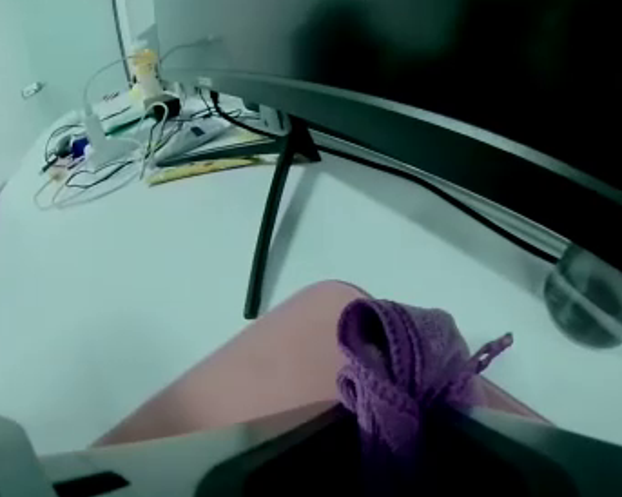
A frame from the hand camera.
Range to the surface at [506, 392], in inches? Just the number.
4.2
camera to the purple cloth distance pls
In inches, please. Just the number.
3.3
